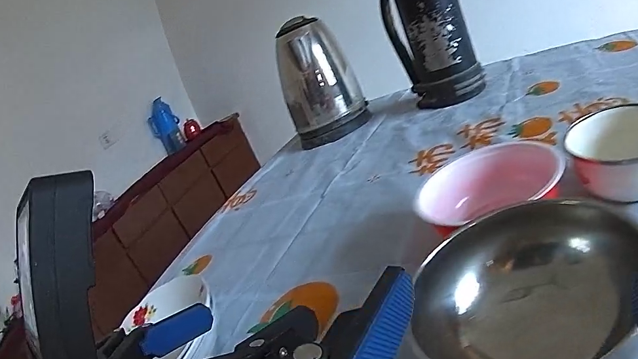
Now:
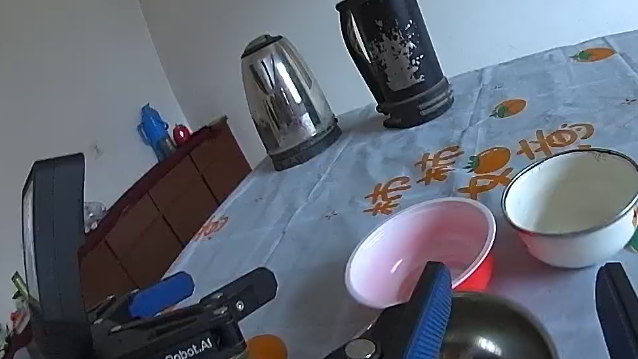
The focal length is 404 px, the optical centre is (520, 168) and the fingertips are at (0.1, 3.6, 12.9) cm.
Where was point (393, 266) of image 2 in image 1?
[458, 202]
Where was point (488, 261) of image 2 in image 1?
[556, 189]
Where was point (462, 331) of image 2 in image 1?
[553, 234]
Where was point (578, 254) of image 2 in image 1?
[635, 185]
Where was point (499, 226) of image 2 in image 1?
[565, 159]
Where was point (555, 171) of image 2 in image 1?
[607, 121]
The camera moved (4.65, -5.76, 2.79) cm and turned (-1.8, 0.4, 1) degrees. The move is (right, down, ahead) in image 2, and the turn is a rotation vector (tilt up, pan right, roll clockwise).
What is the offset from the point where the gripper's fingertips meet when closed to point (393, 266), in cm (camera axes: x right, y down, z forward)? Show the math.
Match in image 1: (458, 202)
Lens distortion: small
Corrected for the turn = (458, 202) rotated by (1.8, -0.4, -1) degrees = (456, 190)
Shift in y = 190 - 266 = -76 px
Pixels from centre = 190 - 168 = 22 px
Depth = (focal length * move down - pixels from centre * move ahead) / shift = (404 * (-5.76) - 22 * 2.79) / (-76) = (-2327.04 - 61.38) / (-76) = -2388.42 / (-76) = 31.4 cm
Right of the camera ≈ -10.4 cm
Down from the camera ≈ 8.1 cm
From the fingertips = (right, down, depth) - fingertips = (-10.4, 8.1, 31.4) - (0.1, 3.6, 12.9) = (-10.5, 4.5, 18.5) cm
Is that point where the fingertips would close? no
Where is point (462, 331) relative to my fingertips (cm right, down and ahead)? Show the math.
Match in image 1: (553, 234)
Lens distortion: too large to triangulate
Depth by eye ≈ 20.4 cm
Right of the camera ≈ -3.1 cm
Down from the camera ≈ 8.8 cm
From the fingertips = (right, down, depth) - fingertips = (-3.1, 8.8, 20.4) - (0.1, 3.6, 12.9) = (-3.2, 5.2, 7.5) cm
Is that point where the fingertips would close? no
